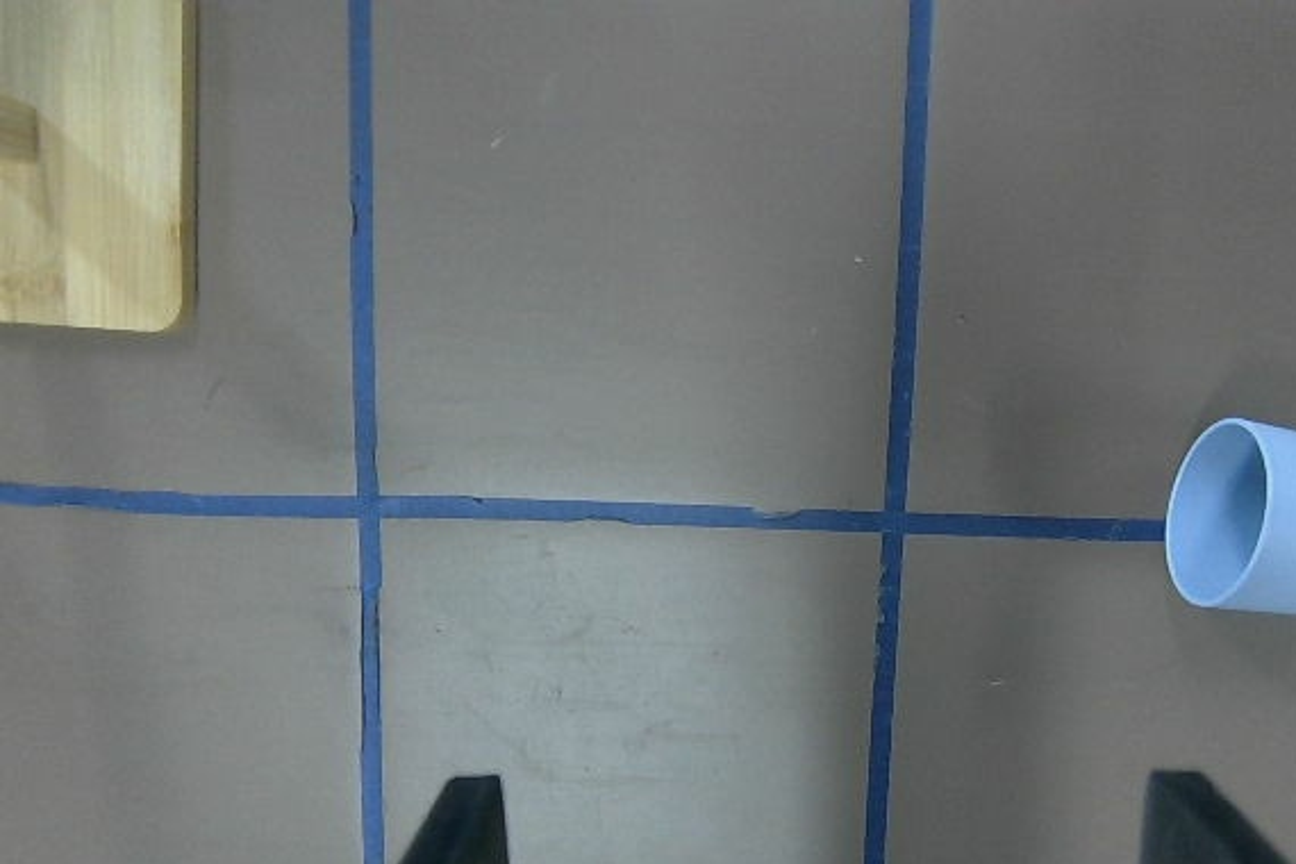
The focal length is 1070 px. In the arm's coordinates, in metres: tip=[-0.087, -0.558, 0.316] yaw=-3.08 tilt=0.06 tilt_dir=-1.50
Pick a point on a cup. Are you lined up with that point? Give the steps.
Cup: pixel (1290, 521)
Spot straight below the gripper: (789, 524)
Gap right in the picture ~ 0.188 m
Gap up in the picture ~ 0.007 m
Picture right, in the arm's axes = (cos(yaw), sin(yaw)) = (cos(-3.08), sin(-3.08)) = (-0.998, -0.062)
Picture up, in the arm's axes = (-sin(yaw), cos(yaw)) = (0.062, -0.998)
Move = gap right * picture right + gap up * picture up = 0.188 * (-0.998, -0.062) + 0.007 * (0.062, -0.998) = (-0.187, -0.019) m
Goal = tip + move = (-0.087, -0.558) + (-0.187, -0.019) = (-0.274, -0.577) m
Length of the move = sqrt((-0.187)**2 + (-0.019)**2) = 0.188 m
Lined up (within 0.02 m)? 0.188 >= 0.02, so no
